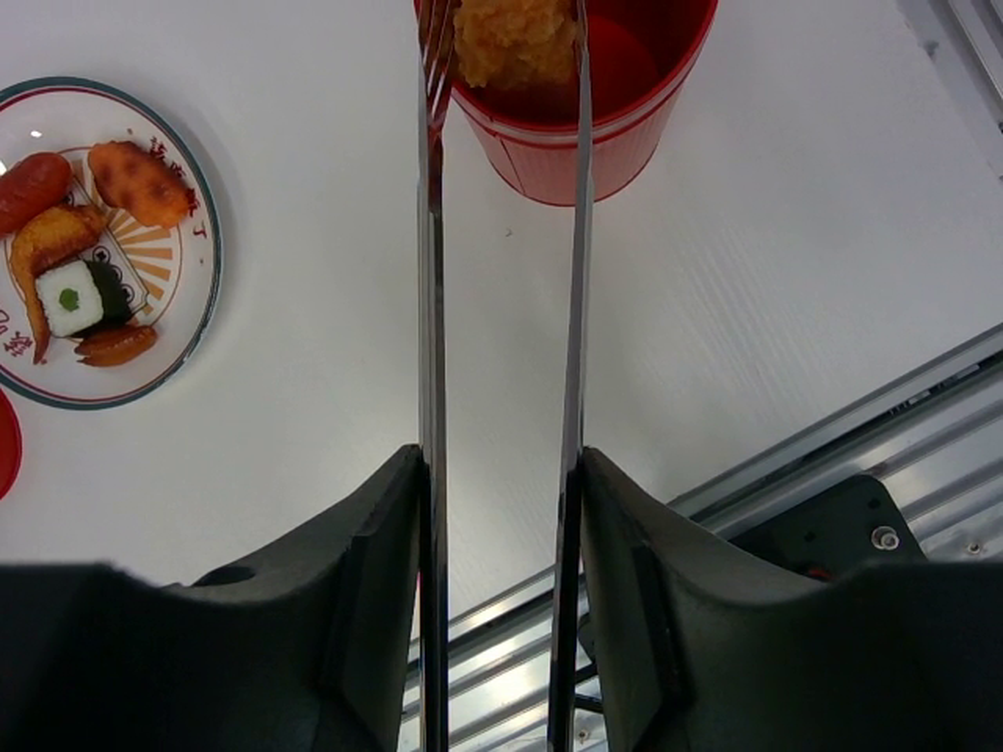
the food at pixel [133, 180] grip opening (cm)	3.6
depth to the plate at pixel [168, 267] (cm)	38.3
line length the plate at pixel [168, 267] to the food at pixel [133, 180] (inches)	2.1
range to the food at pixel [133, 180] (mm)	357
